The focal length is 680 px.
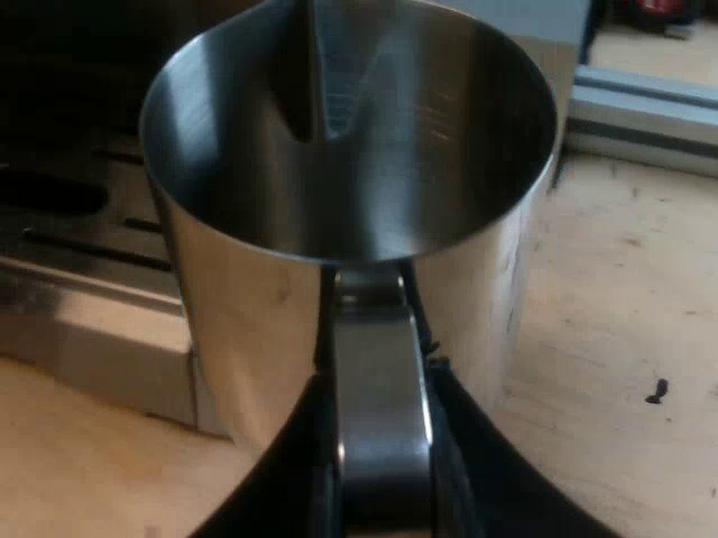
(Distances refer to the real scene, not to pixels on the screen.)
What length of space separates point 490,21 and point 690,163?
12.9 cm

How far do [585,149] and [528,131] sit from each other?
0.210 meters

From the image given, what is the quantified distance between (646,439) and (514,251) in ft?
0.511

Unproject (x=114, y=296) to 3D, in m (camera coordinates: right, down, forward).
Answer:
(-0.087, 0.005, 0.236)

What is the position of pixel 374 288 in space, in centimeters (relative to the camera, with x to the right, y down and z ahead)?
(0.1, 0.1, 11.6)

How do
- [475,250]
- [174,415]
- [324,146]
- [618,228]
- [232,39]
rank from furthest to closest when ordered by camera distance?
[618,228] > [174,415] > [324,146] > [232,39] > [475,250]

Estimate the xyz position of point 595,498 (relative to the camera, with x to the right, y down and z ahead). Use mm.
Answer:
(81, 78, 247)

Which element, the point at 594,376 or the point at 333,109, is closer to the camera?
the point at 333,109

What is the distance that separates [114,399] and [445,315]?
6.62 inches

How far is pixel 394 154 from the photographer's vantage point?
192mm

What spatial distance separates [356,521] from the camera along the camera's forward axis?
8.7cm

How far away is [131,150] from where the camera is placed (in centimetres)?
28.8

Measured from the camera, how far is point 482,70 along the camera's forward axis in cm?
17.1

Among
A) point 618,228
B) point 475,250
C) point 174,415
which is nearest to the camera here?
point 475,250

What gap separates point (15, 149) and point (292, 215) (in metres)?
0.164

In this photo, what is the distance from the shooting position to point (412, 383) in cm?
9.5

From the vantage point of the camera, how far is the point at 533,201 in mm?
142

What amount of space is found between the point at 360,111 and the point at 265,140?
0.027 m

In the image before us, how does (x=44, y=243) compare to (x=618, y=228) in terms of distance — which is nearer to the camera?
(x=44, y=243)

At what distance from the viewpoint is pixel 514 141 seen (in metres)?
0.168

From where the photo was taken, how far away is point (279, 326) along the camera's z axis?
13.2 centimetres

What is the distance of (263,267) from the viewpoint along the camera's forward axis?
0.123 metres

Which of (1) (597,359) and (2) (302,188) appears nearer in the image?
(2) (302,188)
